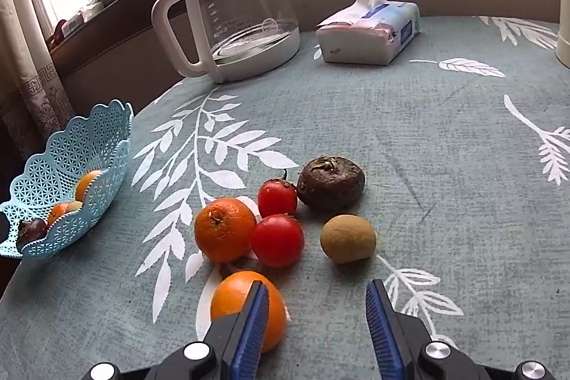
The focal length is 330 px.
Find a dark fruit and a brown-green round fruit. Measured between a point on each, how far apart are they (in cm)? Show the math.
Dark fruit: pixel (330, 183), depth ≈ 19.7 cm
Brown-green round fruit: pixel (347, 237), depth ≈ 16.4 cm
Difference in the image plane ≈ 3.1 cm
Depth difference = 19.7 − 16.4 = 3.3 cm
Total distance = √(difference in the image plane² + depth difference²) = √(3.1² + 3.3²) = 4.5 cm
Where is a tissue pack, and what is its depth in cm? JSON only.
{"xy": [368, 32], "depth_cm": 32.5}
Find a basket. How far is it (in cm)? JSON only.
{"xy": [92, 142], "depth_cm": 33.4}
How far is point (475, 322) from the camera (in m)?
0.133
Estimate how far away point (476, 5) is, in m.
0.452
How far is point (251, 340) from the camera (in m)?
0.089
